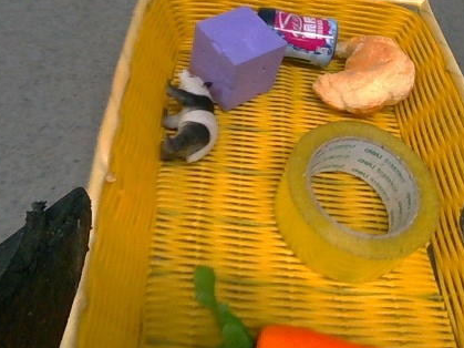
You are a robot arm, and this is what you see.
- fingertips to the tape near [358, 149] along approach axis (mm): 210
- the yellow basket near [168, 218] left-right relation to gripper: left
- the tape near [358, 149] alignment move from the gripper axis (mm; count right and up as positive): (89, -121)
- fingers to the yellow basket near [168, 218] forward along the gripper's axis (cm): 17.0
